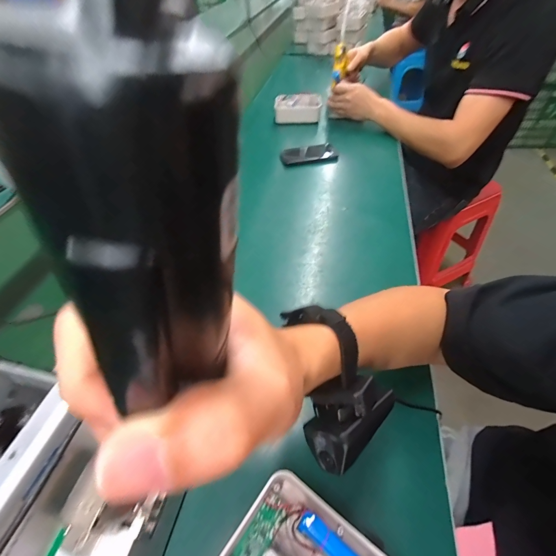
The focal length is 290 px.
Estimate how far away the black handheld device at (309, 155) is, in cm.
69.8
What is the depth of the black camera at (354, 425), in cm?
19.2
